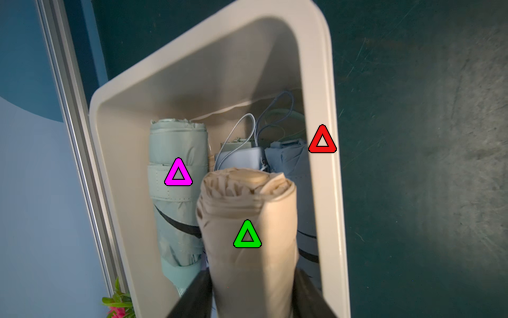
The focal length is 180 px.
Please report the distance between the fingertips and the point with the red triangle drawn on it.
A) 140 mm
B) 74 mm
B)
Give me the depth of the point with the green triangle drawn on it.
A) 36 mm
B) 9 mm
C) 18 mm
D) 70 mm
D)
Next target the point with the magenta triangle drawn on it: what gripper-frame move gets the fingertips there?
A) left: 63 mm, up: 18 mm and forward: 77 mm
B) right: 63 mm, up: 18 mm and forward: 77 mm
A)
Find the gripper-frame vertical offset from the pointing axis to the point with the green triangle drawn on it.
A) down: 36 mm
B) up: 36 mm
B)
